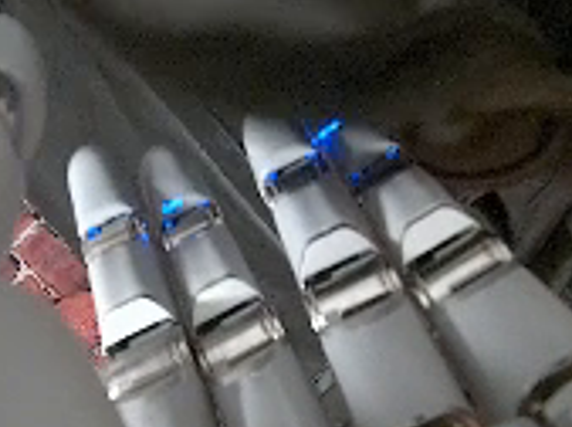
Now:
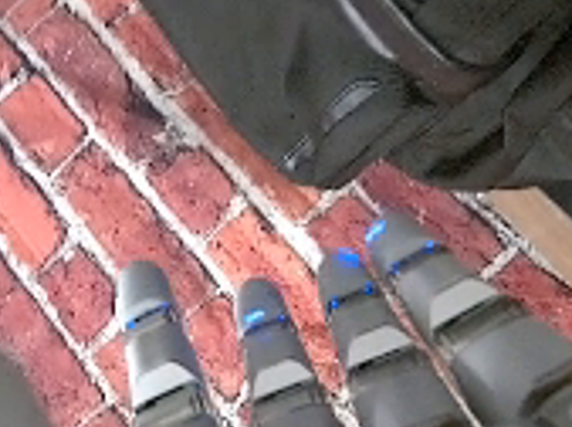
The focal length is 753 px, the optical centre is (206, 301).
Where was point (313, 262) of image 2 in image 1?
out of view
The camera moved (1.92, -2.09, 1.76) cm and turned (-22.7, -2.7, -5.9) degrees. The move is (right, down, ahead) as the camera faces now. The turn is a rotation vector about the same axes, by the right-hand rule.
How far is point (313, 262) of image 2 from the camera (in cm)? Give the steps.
Match in image 1: out of view, so can't triangulate
Depth ≈ 65.8 cm
